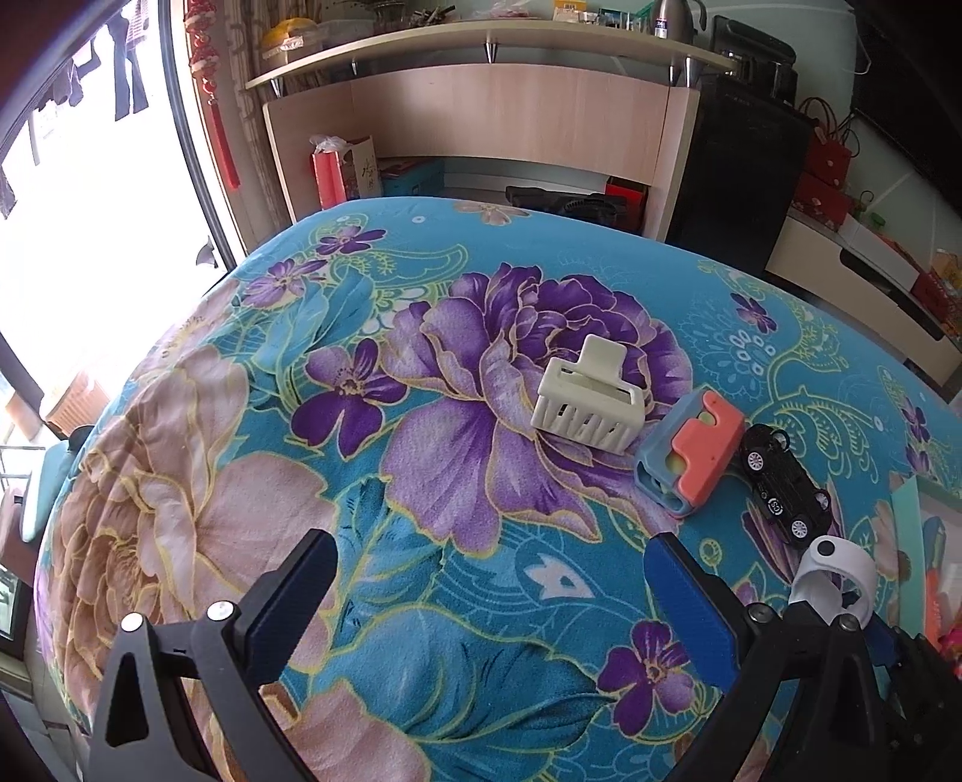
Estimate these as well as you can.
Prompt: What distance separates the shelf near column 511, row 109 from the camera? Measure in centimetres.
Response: Depth: 93.0 centimetres.

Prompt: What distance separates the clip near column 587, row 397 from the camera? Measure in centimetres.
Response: Depth: 15.9 centimetres.

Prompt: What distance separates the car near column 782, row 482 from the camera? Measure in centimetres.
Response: Depth: 14.3 centimetres.

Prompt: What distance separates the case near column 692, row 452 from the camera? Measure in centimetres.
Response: Depth: 15.5 centimetres.

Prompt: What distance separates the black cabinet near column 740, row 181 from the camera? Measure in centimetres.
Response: Depth: 72.3 centimetres.

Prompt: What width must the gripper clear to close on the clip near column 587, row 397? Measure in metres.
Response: Just about 0.050 metres.

